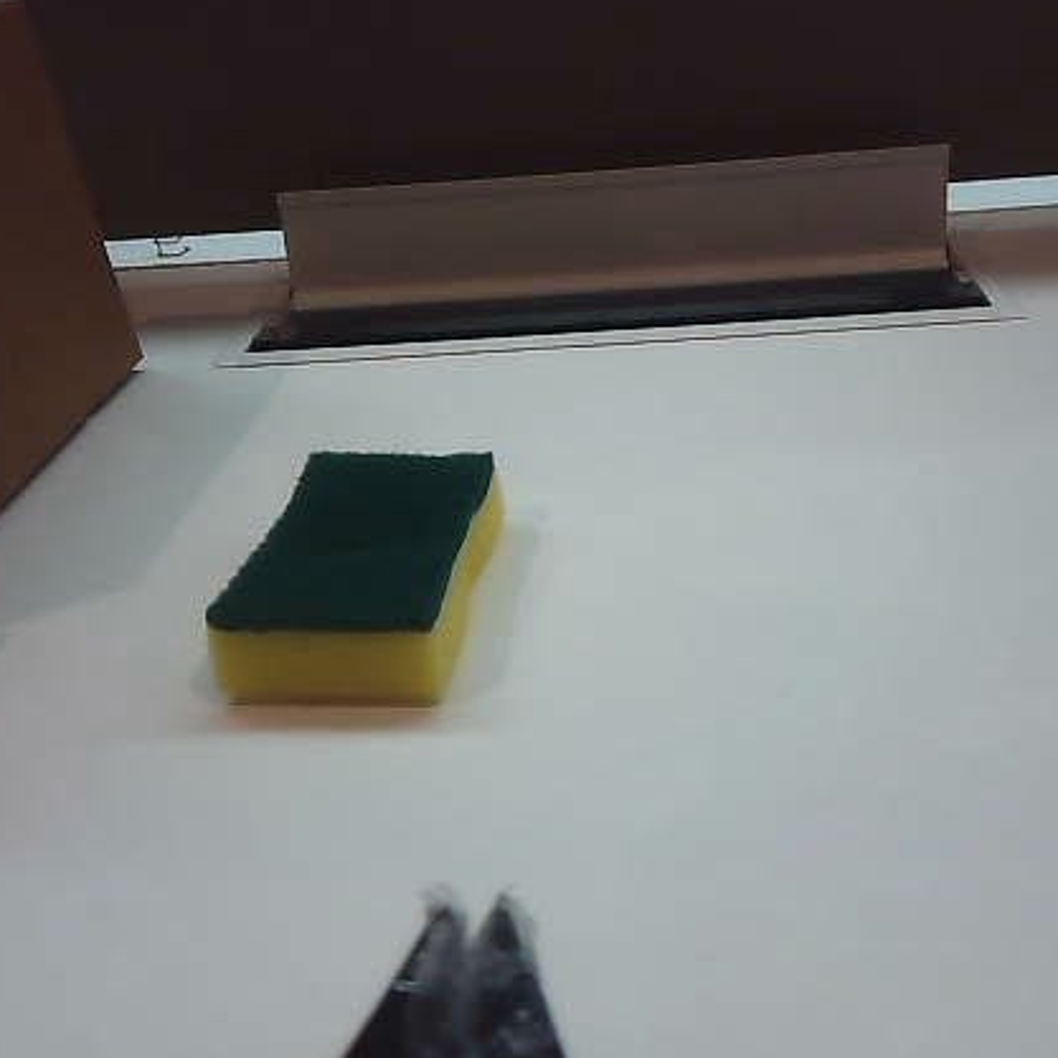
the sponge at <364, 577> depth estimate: 357 mm
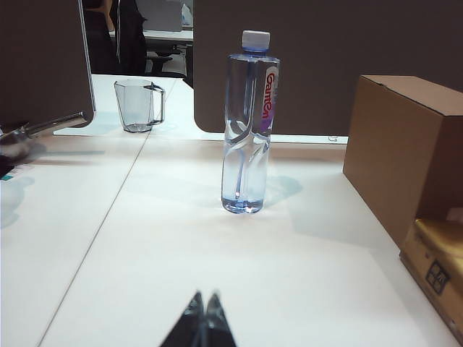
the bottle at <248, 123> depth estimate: 405 mm
